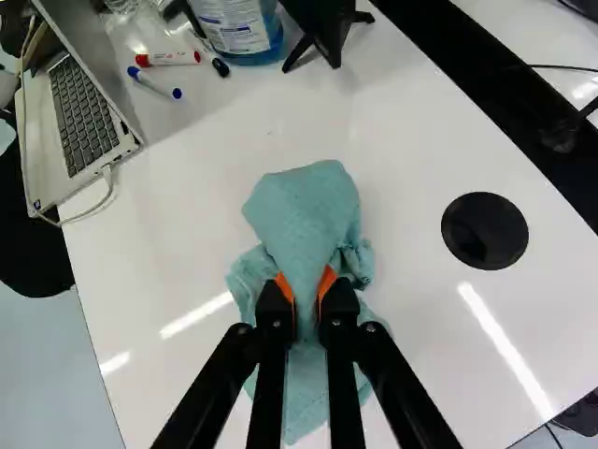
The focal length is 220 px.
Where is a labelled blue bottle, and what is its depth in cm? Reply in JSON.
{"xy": [244, 28], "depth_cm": 29.2}
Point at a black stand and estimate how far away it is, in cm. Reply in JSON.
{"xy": [362, 18], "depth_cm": 31.9}
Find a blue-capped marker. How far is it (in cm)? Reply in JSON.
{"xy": [135, 72], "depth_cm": 37.0}
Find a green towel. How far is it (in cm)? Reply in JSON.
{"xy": [302, 210], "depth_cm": 14.7}
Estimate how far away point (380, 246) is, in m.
0.267
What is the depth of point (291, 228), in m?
0.142
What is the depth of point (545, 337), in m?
0.223
